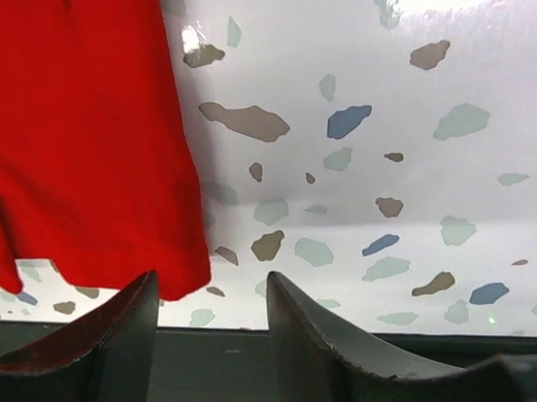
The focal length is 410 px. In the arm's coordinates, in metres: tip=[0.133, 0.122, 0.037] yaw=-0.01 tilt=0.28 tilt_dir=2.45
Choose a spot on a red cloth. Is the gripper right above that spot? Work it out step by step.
Red cloth: at (32, 142)
Going straight down, the gripper lands at: (229, 224)
Gap right in the image ≈ -0.079 m
Gap up in the image ≈ 0.034 m
Image right, in the arm's axes = (cos(yaw), sin(yaw)) = (cos(-0.01), sin(-0.01)) = (1.000, -0.010)
Image up, in the arm's axes = (-sin(yaw), cos(yaw)) = (0.010, 1.000)
Move = gap right * image right + gap up * image up = -0.079 * (1.000, -0.010) + 0.034 * (0.010, 1.000) = (-0.079, 0.035) m
New position = tip + move = (0.133, 0.122) + (-0.079, 0.035) = (0.054, 0.157) m
Length of the move = sqrt((-0.079)^2 + 0.035^2) = 0.086 m
Lined up (within 0.02 m)? 0.086 >= 0.02, so no
